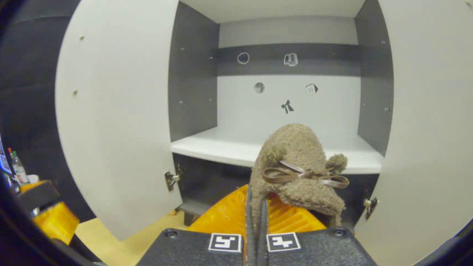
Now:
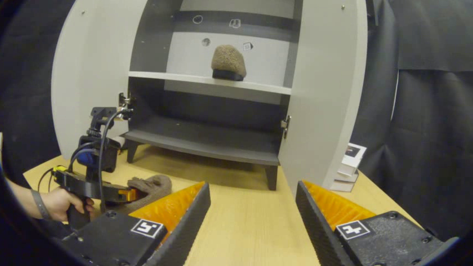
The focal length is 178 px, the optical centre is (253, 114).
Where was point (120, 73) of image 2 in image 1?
[159, 150]
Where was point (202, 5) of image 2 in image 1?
[245, 39]
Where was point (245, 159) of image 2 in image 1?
hidden
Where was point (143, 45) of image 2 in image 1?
[183, 106]
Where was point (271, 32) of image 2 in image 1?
[337, 67]
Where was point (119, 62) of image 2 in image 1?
[155, 137]
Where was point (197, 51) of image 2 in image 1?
[250, 101]
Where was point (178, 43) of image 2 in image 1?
[225, 91]
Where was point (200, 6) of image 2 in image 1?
[242, 40]
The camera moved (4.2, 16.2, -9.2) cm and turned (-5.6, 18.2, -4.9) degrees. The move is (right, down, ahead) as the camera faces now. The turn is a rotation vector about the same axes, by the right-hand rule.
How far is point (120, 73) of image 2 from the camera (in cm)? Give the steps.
In image 1: (159, 150)
Lens distortion: too large to triangulate
Depth ≈ 36.5 cm
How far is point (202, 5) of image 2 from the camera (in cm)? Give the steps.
In image 1: (245, 39)
Lens distortion: too large to triangulate
Depth ≈ 59.3 cm
